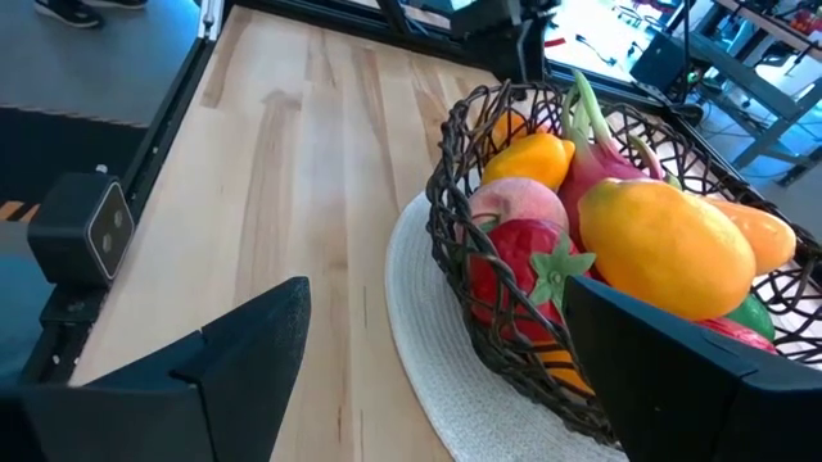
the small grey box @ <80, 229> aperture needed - 4.6 cm
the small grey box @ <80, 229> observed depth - 19.7 cm
